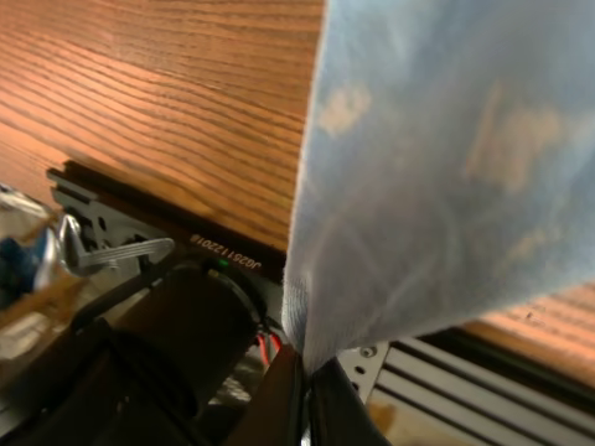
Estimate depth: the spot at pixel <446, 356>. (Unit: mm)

about 193 millimetres

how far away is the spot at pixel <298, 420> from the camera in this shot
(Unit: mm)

about 62 millimetres

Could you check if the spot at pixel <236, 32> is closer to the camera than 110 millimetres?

nope

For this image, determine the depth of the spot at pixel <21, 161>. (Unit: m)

about 0.318 metres

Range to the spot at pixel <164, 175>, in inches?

about 9.8 inches

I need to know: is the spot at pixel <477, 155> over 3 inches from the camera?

yep

